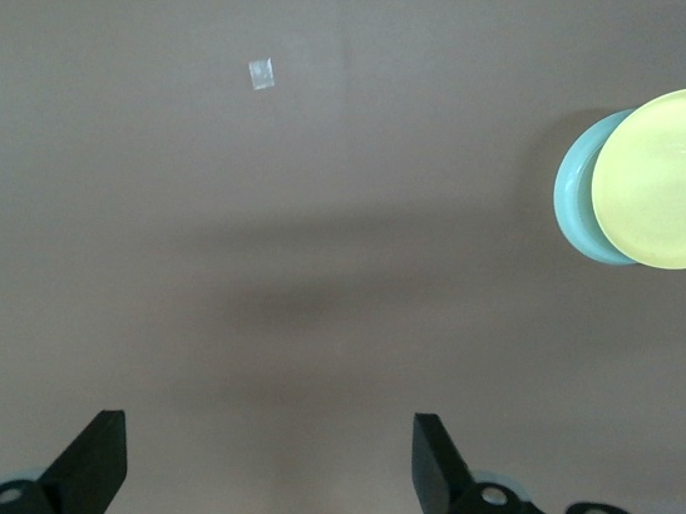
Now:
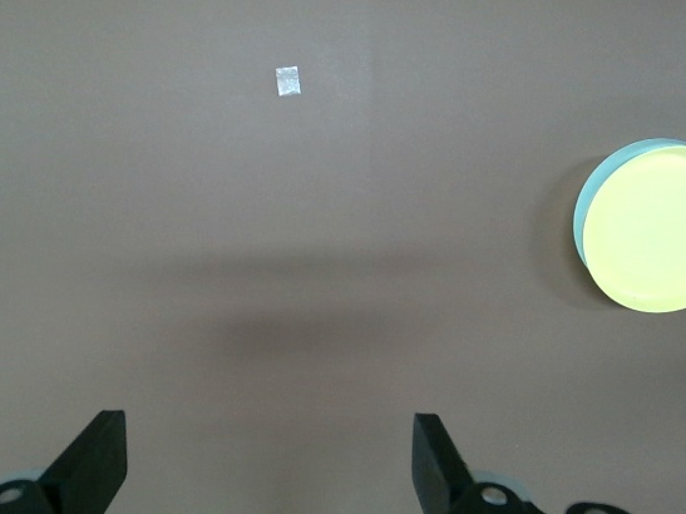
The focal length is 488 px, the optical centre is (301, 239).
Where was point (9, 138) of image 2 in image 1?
[5, 148]
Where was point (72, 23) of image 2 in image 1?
[52, 34]
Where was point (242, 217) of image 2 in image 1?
[226, 210]
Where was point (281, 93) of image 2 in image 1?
[256, 86]
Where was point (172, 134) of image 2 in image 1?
[154, 135]
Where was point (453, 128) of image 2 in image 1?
[426, 112]
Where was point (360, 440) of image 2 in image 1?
[352, 414]
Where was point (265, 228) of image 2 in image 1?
[248, 219]
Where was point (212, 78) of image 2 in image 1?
[188, 78]
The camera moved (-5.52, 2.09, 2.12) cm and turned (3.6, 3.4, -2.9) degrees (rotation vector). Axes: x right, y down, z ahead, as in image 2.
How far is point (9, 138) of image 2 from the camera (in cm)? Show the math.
In image 1: (5, 148)
Lens distortion: small
Corrected for the turn = (5, 148) rotated by (-3.6, -3.4, 2.9) degrees = (-28, 161)
Disparity in x = -28 - 9 = -37 px
Pixels from centre = -28 - 301 = -329 px
Depth = (focal length × move right - pixels from centre × move ahead) / disparity = (488 × (-5.52) - (-329) × 2.12) / (-37) = (-2693.76 - (-697.48)) / (-37) = -1996.28 / (-37) = 54.0 cm
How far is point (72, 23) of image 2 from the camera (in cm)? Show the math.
In image 1: (52, 34)
Lens distortion: small
Corrected for the turn = (52, 34) rotated by (-3.6, -3.4, 2.9) degrees = (31, 50)
Disparity in x = 31 - 72 = -41 px
Pixels from centre = 31 - 301 = -270 px
Depth = (focal length × move right - pixels from centre × move ahead) / disparity = (488 × (-5.52) - (-270) × 2.12) / (-41) = (-2693.76 - (-572.4)) / (-41) = -2121.36 / (-41) = 51.7 cm
